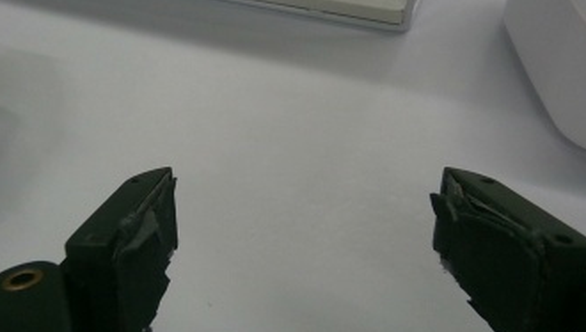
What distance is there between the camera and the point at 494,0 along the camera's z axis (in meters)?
0.247

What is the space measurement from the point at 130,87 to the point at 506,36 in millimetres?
232

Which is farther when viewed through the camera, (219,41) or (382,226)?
(219,41)

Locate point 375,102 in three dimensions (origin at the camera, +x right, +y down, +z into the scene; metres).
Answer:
(0.046, -0.036, 0.219)

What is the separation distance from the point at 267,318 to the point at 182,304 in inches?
1.60

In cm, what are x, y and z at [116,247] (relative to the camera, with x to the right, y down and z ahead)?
(-3.1, 1.4, 6.6)

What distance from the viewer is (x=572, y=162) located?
0.619 feet

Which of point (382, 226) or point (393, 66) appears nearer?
point (382, 226)

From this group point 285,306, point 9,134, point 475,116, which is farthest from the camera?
point 9,134

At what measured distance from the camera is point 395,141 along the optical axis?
20.5 cm

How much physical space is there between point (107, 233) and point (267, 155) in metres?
0.145

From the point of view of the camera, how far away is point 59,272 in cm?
6.4

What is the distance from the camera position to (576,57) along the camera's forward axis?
0.173m

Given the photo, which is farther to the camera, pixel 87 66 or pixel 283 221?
pixel 87 66

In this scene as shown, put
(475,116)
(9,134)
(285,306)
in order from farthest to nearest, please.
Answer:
(9,134) > (475,116) > (285,306)

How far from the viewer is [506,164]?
0.629 feet

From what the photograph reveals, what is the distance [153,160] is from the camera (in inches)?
8.52

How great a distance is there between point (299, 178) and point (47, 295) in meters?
0.149

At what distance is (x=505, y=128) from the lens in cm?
20.1

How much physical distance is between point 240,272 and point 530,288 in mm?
131

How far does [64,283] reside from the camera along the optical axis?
0.063 meters

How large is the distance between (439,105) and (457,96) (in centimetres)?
1.1

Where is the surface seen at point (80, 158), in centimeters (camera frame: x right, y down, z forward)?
(-12.7, -0.4, 22.3)
